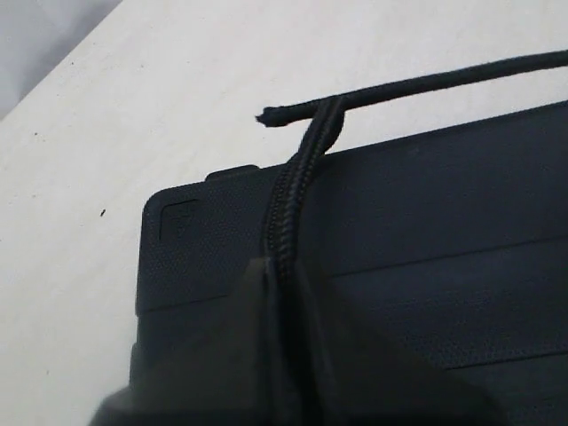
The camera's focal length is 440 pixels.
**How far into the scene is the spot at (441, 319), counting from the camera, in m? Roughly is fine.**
0.16

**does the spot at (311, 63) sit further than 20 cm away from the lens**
Yep

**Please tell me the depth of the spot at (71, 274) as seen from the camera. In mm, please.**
273

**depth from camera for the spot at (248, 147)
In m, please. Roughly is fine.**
0.30

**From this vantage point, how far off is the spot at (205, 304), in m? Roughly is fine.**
0.19

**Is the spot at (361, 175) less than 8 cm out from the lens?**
Nope

